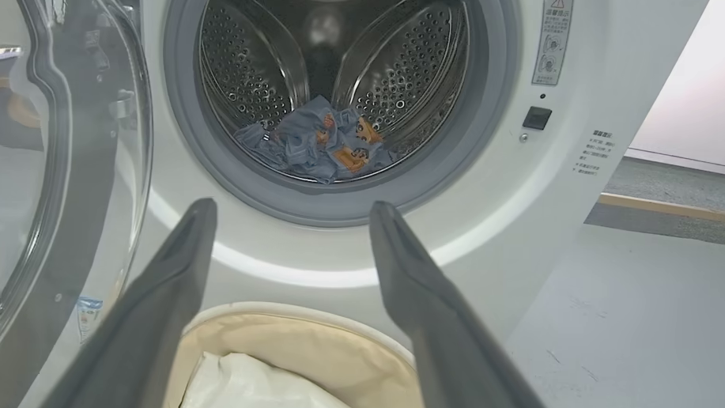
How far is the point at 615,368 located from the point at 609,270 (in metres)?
0.362

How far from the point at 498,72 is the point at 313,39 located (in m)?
0.415

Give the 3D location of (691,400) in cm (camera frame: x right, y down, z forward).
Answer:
(62.5, 37.5, 84.2)

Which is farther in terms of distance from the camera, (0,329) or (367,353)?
(367,353)

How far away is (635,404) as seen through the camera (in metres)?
0.801

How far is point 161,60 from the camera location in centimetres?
34.9

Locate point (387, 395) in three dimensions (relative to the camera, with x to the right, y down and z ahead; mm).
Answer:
(28, 242, 523)

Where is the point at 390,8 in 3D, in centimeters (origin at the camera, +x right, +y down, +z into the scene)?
(4.9, -34.2, 66.7)

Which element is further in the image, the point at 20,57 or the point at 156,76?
the point at 156,76

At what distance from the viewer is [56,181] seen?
0.889ft

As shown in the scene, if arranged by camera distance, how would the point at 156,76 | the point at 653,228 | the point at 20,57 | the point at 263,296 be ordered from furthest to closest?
the point at 653,228 > the point at 263,296 > the point at 156,76 > the point at 20,57

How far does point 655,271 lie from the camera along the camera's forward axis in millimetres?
1198

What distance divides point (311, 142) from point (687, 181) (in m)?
1.509

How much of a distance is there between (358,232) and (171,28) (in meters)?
0.311

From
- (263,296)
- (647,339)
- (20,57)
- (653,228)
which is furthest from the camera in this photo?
(653,228)

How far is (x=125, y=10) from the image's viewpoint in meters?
0.307

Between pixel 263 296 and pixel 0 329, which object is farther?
pixel 263 296

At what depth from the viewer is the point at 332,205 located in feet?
1.619

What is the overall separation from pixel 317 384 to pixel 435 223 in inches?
10.94

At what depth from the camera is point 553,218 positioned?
0.478m

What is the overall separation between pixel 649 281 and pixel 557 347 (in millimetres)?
463

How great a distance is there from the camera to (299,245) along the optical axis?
1.637 feet

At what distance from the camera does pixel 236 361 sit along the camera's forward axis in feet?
1.689
